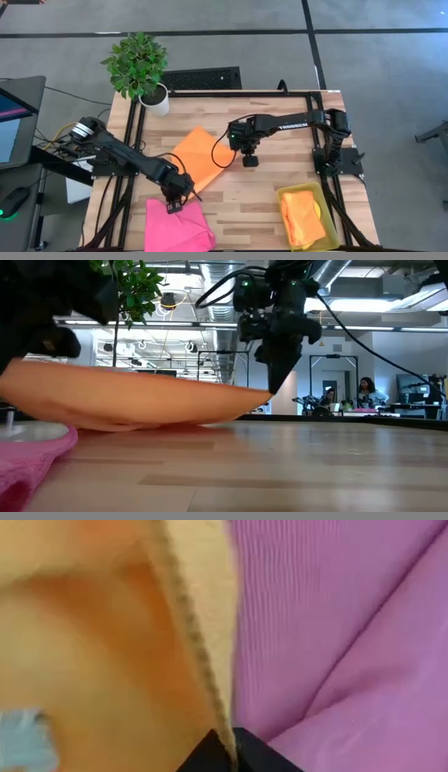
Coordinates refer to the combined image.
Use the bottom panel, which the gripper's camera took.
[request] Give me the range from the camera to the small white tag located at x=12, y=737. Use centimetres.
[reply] Its depth is about 13.0 cm.
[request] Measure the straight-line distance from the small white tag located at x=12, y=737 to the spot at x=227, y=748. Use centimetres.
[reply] About 8.6 cm.
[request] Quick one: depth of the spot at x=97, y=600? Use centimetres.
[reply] The camera is 12.6 cm from the spot at x=97, y=600.
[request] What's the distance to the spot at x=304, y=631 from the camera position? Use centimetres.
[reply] Around 16.6 cm.
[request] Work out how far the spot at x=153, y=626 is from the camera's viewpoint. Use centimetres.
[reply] About 13.1 cm.
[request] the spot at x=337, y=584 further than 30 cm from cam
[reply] nope
